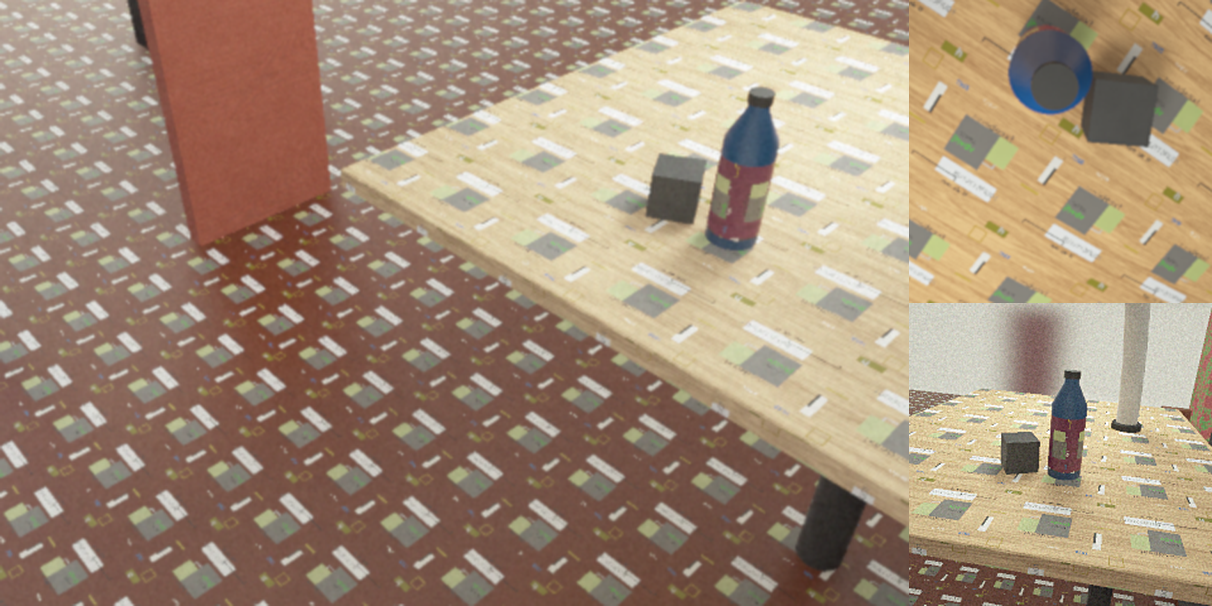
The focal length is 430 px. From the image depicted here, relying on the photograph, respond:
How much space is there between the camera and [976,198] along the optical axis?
0.500 metres

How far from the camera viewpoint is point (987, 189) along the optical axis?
0.497 metres

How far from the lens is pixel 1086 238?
52.6 centimetres

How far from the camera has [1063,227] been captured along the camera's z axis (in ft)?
1.704
